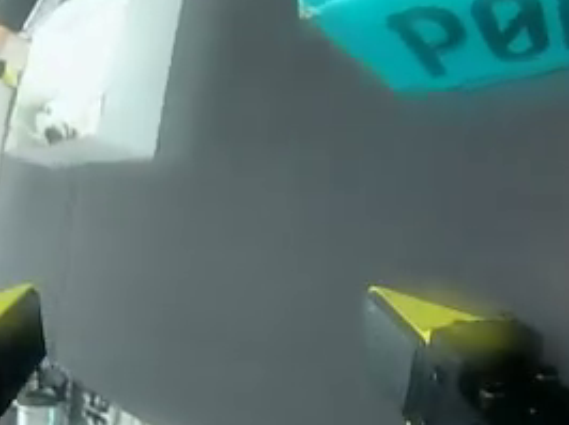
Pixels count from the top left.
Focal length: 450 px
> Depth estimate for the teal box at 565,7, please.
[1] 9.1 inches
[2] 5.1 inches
[1]
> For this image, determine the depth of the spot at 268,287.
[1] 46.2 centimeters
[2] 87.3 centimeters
[1]
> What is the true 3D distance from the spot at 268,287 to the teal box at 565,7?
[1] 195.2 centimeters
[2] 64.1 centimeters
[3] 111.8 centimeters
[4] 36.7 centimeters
[4]
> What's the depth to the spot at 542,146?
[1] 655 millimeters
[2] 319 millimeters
[2]
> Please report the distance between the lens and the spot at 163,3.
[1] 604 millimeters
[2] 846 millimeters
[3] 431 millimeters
[1]
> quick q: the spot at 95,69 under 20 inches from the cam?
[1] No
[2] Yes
[1]
